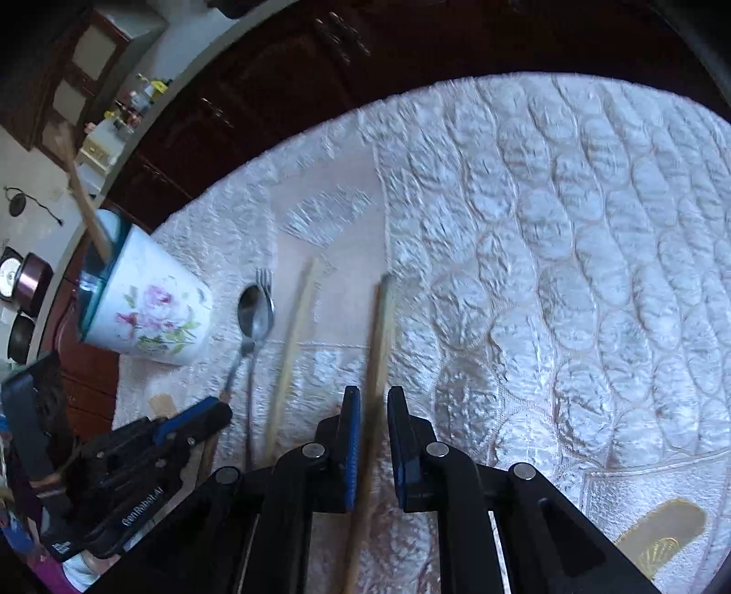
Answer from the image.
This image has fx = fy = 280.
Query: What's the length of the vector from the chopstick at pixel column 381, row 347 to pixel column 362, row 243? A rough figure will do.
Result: approximately 70 mm
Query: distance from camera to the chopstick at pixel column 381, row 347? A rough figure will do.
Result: approximately 144 mm
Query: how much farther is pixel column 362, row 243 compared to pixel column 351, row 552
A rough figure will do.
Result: approximately 64 mm
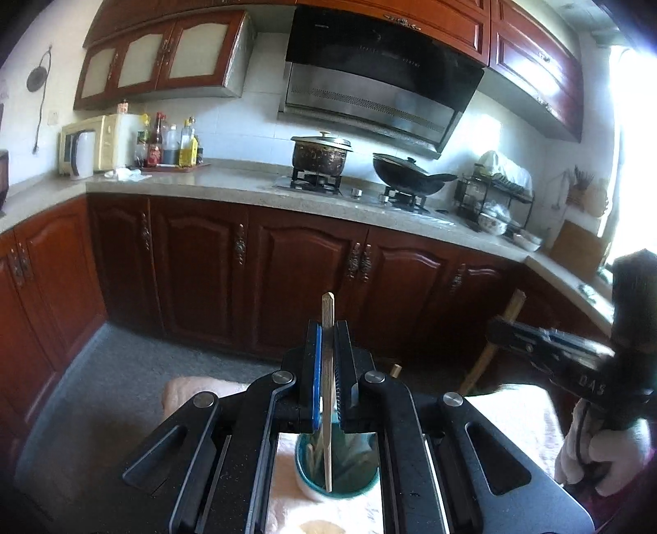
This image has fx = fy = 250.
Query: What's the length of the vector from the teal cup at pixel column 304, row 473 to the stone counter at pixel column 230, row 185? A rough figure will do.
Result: approximately 807 mm
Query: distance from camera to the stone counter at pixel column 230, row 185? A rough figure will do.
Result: approximately 772 mm
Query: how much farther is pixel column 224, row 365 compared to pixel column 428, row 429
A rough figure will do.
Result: approximately 1006 mm
